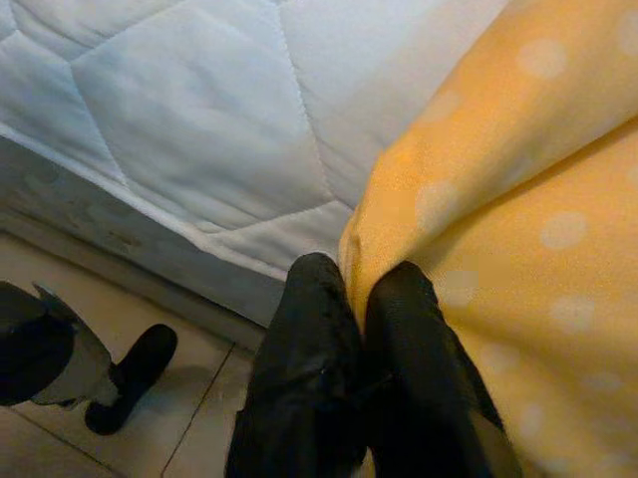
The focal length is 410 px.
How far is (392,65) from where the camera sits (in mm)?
172

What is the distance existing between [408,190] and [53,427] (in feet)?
2.61

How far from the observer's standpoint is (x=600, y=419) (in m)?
0.11

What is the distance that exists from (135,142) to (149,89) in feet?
0.10

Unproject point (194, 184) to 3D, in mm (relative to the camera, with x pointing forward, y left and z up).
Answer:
(216, 66, 27)

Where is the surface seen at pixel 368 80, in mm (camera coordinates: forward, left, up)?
(174, -21, 67)

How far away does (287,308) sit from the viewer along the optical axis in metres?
0.07

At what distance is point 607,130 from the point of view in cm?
9.2

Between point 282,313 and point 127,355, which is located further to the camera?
point 127,355

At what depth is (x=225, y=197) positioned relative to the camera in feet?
0.70

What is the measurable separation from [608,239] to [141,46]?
0.21 metres

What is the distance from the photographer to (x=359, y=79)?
0.573ft

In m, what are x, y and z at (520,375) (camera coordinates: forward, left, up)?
(0.103, -0.051, -0.036)

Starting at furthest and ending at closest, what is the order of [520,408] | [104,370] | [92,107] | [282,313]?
[104,370], [92,107], [520,408], [282,313]

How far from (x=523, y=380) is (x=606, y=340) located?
2.1cm

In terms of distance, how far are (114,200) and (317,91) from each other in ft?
0.60

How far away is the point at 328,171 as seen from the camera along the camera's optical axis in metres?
0.19

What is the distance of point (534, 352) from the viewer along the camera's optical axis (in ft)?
0.33

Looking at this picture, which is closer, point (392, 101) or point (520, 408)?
point (520, 408)

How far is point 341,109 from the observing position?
0.581ft

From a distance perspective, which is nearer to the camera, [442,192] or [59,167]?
[442,192]

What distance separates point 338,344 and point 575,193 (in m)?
0.07

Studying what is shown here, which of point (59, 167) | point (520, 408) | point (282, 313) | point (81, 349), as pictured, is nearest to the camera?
point (282, 313)
